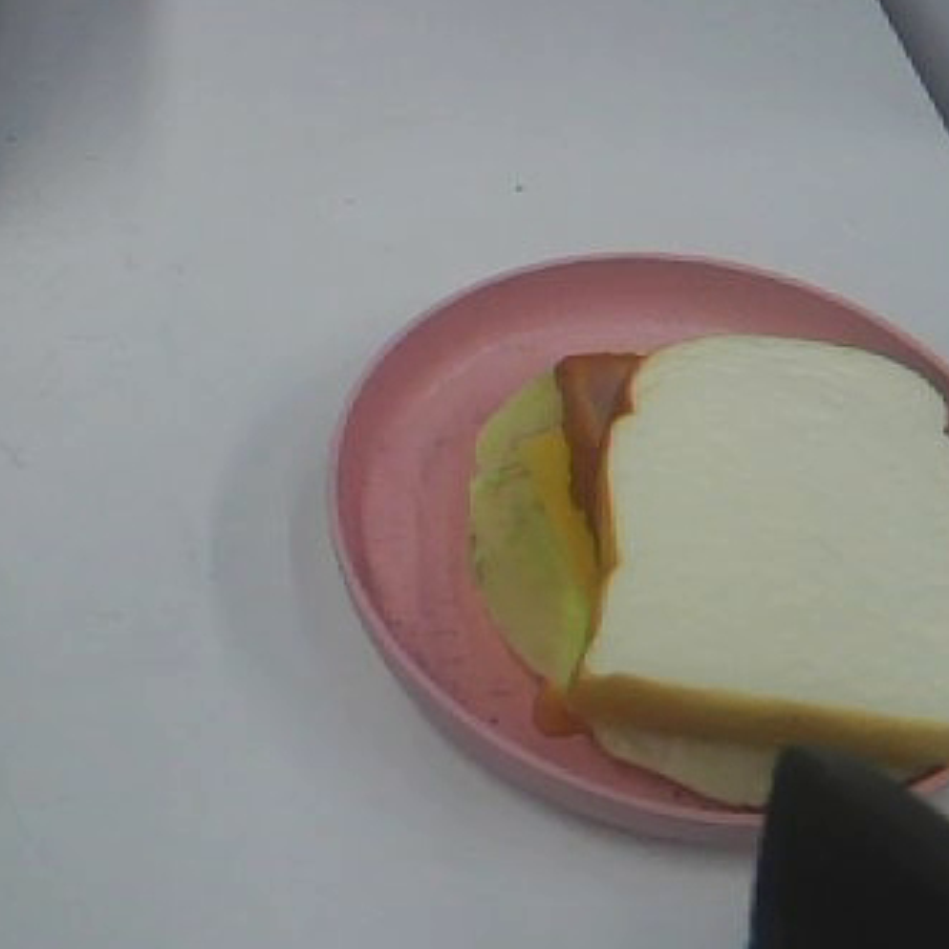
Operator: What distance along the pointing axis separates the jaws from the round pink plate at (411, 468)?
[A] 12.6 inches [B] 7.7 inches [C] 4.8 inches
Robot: [A] 12.6 inches
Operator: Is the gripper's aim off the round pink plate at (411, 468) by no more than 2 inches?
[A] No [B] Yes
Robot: [A] No
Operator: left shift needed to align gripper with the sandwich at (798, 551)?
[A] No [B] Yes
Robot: [A] No
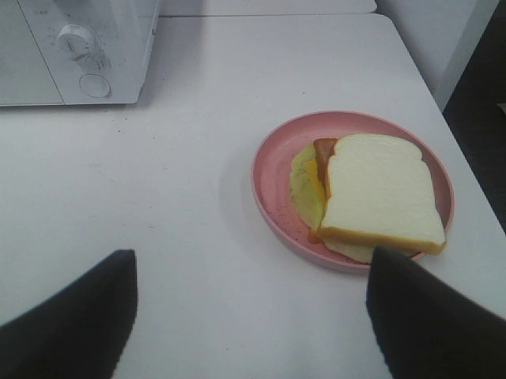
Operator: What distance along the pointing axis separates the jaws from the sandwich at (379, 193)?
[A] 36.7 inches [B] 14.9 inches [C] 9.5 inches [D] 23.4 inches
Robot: [C] 9.5 inches
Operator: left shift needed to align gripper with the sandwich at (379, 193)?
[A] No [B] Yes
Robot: [A] No
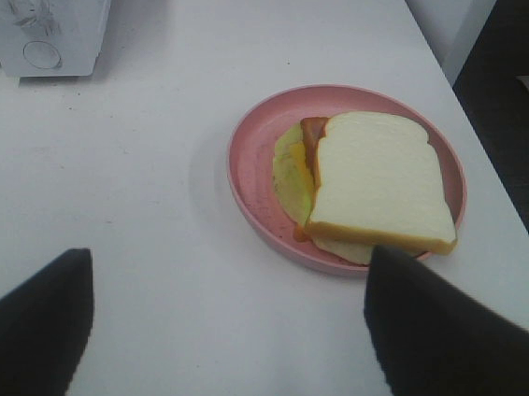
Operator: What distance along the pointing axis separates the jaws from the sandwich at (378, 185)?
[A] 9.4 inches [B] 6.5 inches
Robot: [A] 9.4 inches
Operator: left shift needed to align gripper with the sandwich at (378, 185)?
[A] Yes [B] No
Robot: [B] No
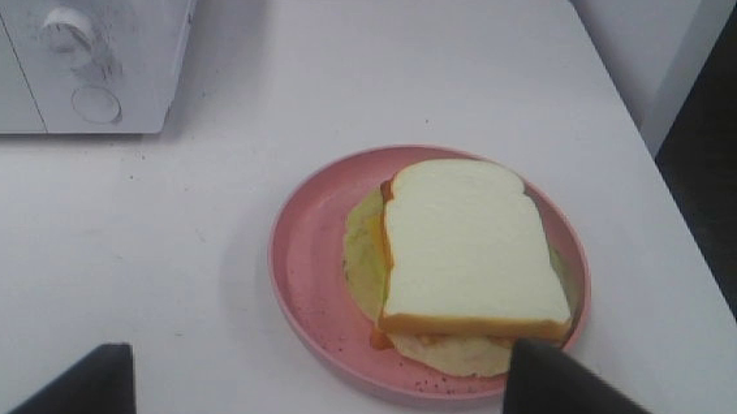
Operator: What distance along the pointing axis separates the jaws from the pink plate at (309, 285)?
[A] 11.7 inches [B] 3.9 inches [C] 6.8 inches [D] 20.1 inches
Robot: [A] 11.7 inches
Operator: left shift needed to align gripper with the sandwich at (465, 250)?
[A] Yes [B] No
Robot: [B] No
